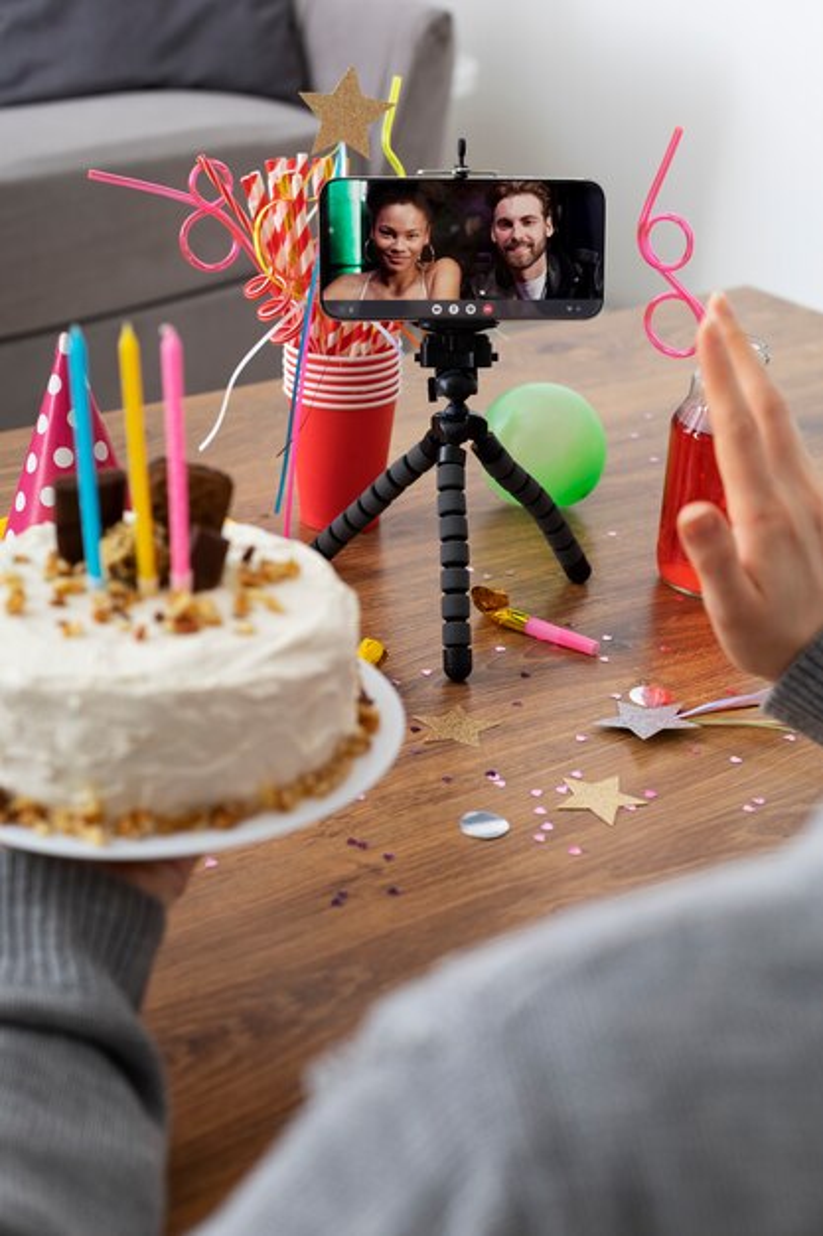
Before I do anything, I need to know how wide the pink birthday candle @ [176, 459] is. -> 0.3 inches
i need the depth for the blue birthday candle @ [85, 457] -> 37.4 inches
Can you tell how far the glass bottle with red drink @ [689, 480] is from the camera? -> 50.9 inches
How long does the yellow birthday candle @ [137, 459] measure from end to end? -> 4.2 inches
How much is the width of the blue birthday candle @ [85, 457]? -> 0.3 inches
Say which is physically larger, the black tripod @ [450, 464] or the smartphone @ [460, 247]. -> the black tripod
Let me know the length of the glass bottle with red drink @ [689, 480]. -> 5.5 inches
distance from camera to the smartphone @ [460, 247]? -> 49.7 inches
